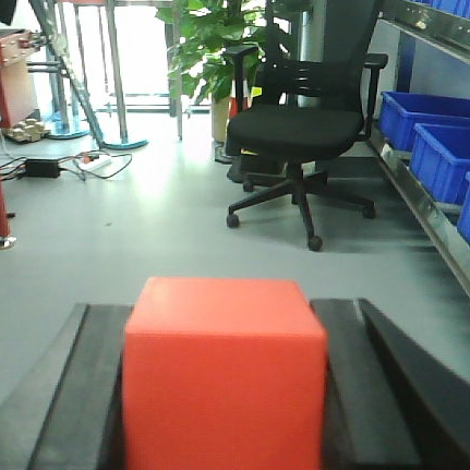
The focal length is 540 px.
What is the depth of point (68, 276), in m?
1.920
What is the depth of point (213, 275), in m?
1.898
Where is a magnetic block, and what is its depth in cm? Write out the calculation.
Pixel: (226, 354)
Edges: (123, 374), (325, 374)
Size in the image = 325 - 123 = 202 px
Real size ≈ 3.1 cm
Depth = focal length × real size / size in the image = 540 × 3.1 / 202 = 8.3 cm
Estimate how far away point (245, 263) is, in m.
1.968
